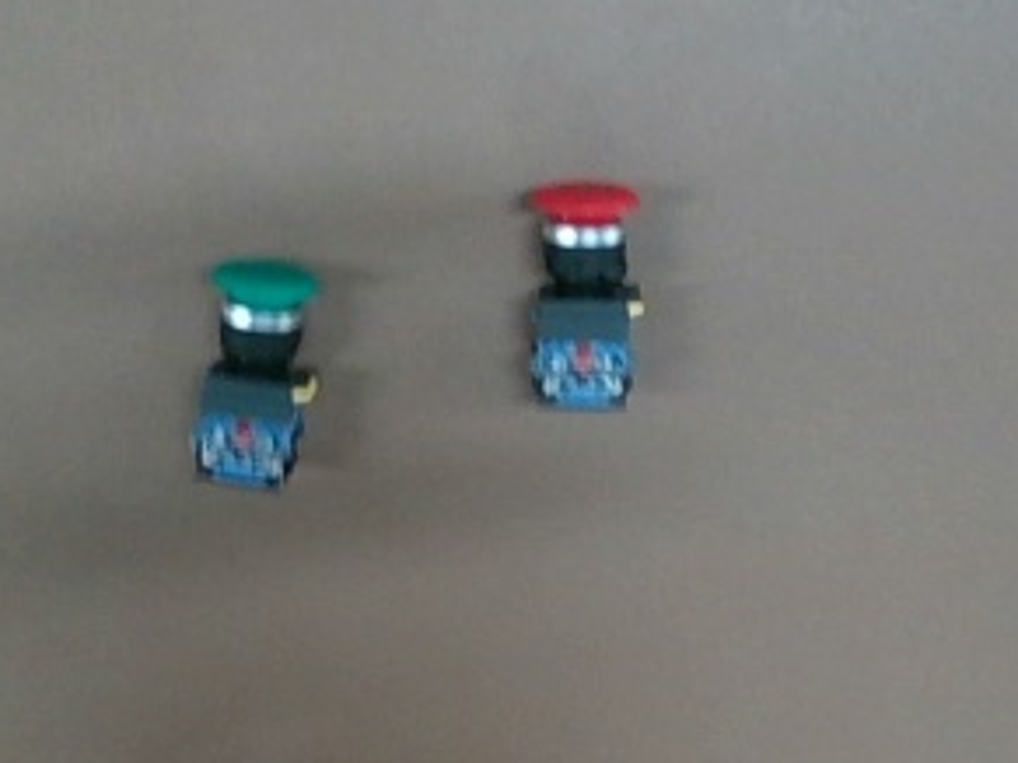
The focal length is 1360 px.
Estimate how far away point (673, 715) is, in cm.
54.8
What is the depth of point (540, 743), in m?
0.550
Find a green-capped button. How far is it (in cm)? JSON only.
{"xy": [260, 281], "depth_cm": 47.6}
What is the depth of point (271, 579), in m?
0.531
